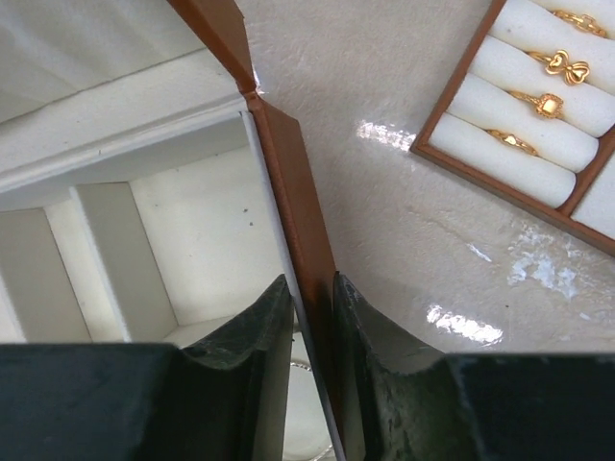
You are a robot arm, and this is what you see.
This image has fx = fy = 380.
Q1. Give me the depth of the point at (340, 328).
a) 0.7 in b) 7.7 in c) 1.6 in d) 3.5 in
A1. d

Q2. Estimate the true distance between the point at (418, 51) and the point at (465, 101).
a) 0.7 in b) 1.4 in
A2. b

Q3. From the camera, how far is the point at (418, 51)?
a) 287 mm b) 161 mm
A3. b

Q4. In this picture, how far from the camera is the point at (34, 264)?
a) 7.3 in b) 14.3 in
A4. a

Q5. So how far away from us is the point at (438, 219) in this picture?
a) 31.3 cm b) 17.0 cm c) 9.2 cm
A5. b

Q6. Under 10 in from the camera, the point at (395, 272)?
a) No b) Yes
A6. b

